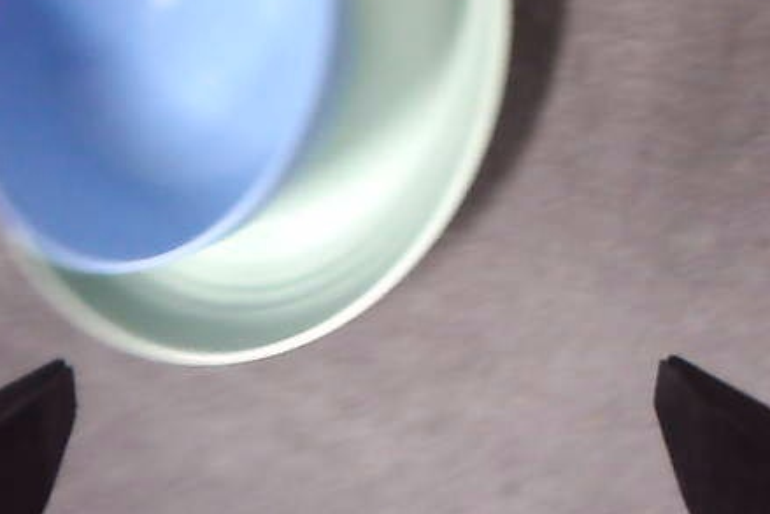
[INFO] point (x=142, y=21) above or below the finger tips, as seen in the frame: above
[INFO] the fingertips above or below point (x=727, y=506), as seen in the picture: above
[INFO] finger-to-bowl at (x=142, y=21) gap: 0.211 m
